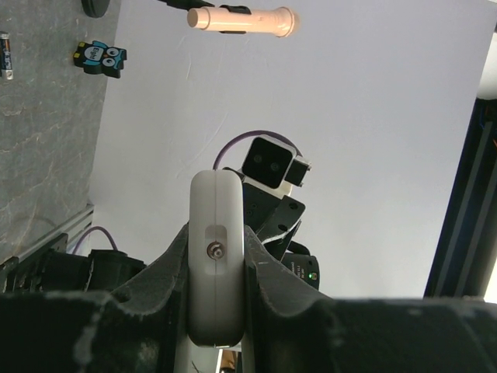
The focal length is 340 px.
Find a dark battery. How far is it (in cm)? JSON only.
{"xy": [2, 44], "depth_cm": 30.1}
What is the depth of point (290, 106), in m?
0.829
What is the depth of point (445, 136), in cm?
88.5
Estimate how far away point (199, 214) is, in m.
0.097
